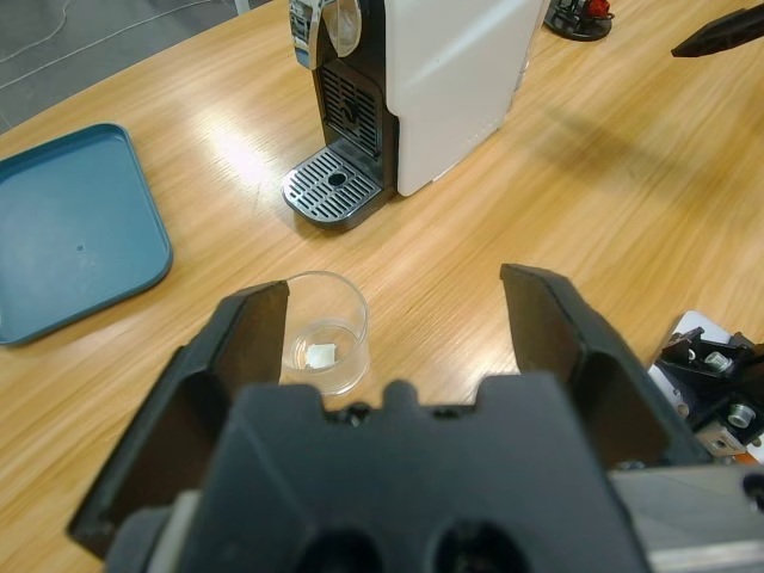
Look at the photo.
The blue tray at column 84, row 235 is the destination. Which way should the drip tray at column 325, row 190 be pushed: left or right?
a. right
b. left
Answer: b. left
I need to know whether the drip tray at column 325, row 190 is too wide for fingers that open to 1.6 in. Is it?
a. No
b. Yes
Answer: b. Yes
